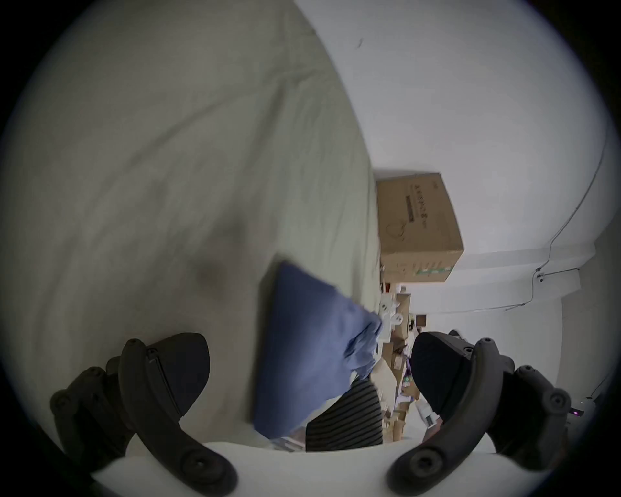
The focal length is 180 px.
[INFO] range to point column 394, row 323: 100.9 centimetres
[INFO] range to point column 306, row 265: 19.8 centimetres
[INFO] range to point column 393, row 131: 85.5 centimetres
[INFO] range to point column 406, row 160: 101.6 centimetres
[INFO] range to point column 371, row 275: 61.8 centimetres
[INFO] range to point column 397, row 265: 105.0 centimetres
